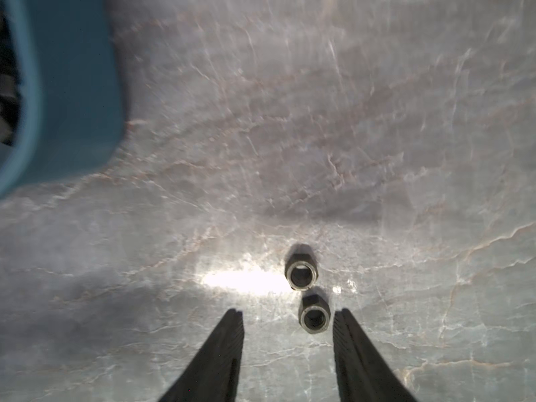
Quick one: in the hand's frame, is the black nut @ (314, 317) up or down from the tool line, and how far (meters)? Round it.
down by 0.06 m
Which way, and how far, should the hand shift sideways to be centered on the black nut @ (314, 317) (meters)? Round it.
right by 0.02 m
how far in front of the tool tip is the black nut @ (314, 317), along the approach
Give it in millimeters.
46 mm
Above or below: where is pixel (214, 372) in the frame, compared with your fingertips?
below
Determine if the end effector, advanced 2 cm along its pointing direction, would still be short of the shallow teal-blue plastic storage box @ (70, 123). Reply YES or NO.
YES
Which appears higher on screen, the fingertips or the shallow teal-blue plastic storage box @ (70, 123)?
the shallow teal-blue plastic storage box @ (70, 123)
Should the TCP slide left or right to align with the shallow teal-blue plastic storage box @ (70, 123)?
left
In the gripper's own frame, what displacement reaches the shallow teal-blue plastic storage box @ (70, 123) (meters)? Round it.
left by 0.10 m, then up by 0.07 m, then forward by 0.04 m
